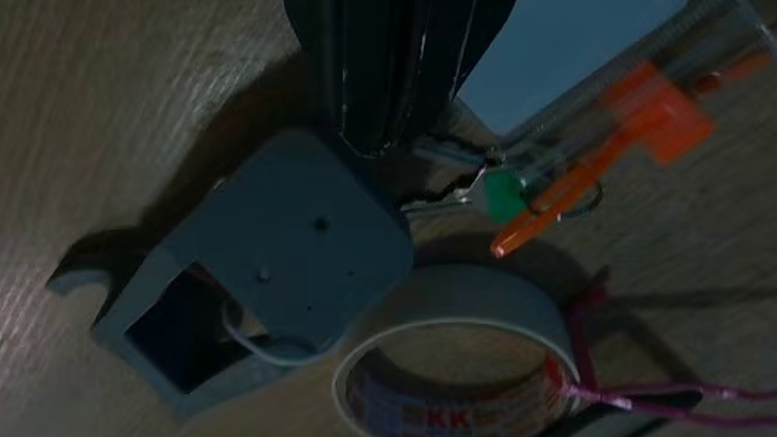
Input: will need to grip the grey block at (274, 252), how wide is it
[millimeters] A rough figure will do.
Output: roughly 60 millimetres
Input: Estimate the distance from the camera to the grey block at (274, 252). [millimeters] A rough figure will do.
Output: Roughly 172 millimetres from the viewpoint.
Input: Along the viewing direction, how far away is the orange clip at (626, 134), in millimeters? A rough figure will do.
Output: 159 millimetres or so.
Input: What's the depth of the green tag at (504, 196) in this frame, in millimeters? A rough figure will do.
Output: It's about 179 millimetres away.
